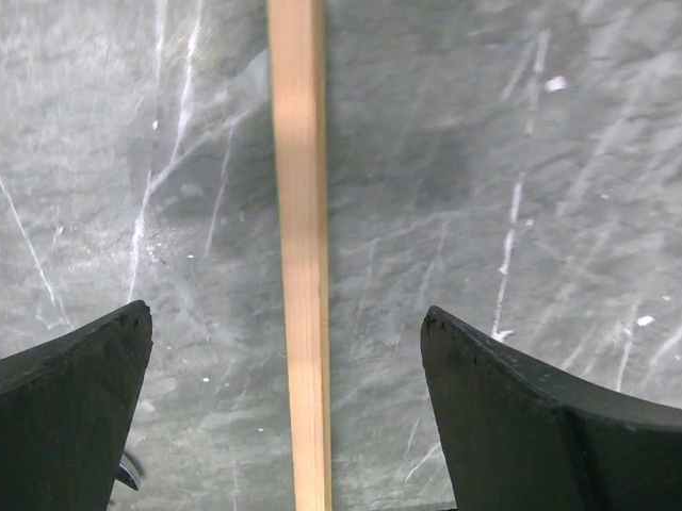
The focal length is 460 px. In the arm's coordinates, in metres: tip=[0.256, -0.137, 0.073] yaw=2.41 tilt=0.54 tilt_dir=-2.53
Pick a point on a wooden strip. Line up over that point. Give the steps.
Wooden strip: at (301, 194)
Where the gripper would land: (277, 266)
Offset right in the image ≈ 0.009 m
Offset up in the image ≈ 0.030 m
Image right, in the arm's axes = (cos(yaw), sin(yaw)) = (cos(2.41), sin(2.41)) = (-0.744, 0.668)
Image up, in the arm's axes = (-sin(yaw), cos(yaw)) = (-0.668, -0.744)
Move = offset right × image right + offset up × image up = 0.009 × (-0.744, 0.668) + 0.030 × (-0.668, -0.744) = (-0.027, -0.016) m
Target = tip + move = (0.256, -0.137) + (-0.027, -0.016) = (0.229, -0.153) m
Distance to move = √((-0.027)² + (-0.016)²) = 0.031 m
Lined up before moving (within 0.02 m)? 0.031 ≥ 0.02, so no
